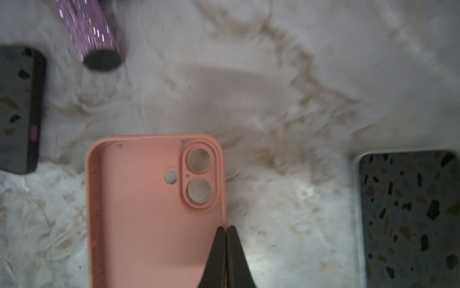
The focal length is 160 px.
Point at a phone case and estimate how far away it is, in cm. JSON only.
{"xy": [152, 229], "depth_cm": 9.5}
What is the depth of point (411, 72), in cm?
13.3
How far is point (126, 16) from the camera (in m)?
0.183
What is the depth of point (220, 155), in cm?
9.2
